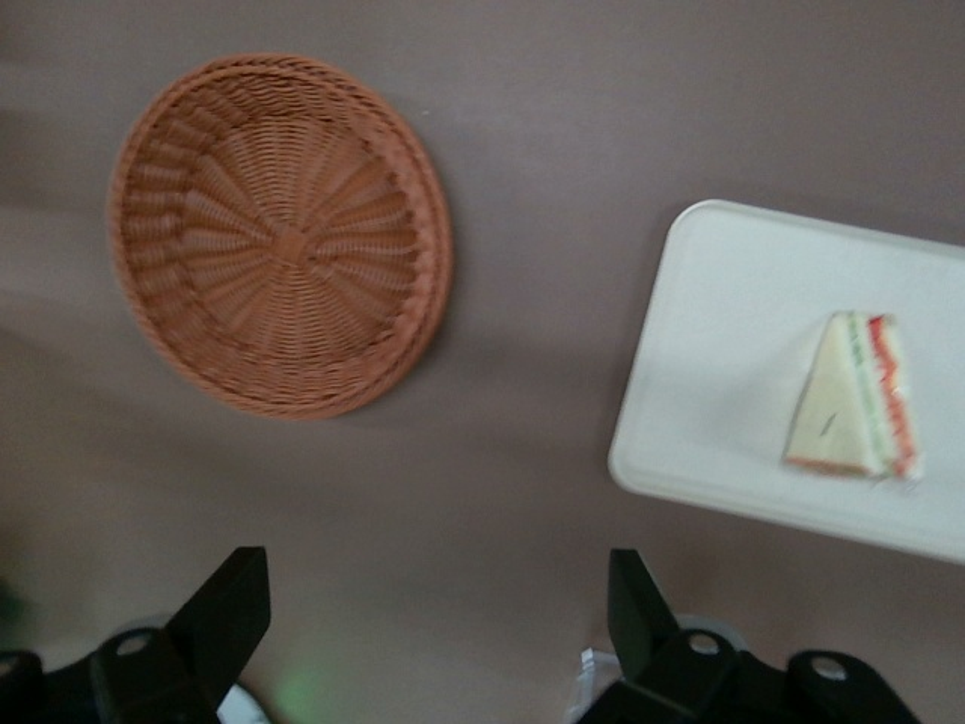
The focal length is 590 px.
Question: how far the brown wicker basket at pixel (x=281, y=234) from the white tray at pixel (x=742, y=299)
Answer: About 406 mm

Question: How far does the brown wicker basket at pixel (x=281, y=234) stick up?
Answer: About 58 mm

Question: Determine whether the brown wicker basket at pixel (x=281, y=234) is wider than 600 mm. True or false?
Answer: False

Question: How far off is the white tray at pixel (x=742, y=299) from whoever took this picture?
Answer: About 501 mm

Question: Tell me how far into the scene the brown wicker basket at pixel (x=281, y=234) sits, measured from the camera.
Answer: About 515 mm

